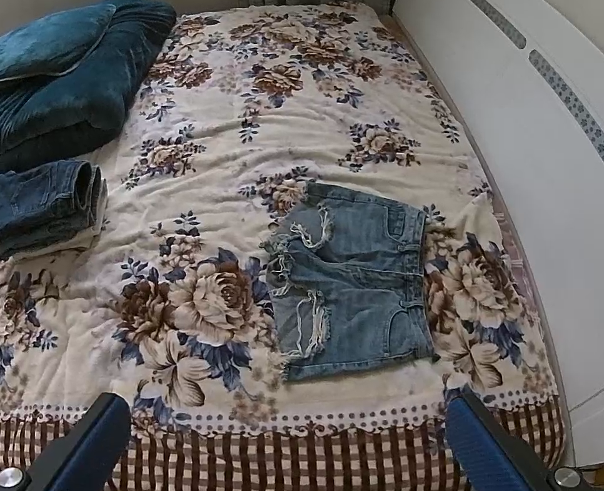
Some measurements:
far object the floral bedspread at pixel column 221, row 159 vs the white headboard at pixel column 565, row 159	floral bedspread
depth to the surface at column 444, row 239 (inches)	31.9
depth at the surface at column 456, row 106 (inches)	42.6
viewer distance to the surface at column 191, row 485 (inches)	20.9
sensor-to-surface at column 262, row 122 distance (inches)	39.0
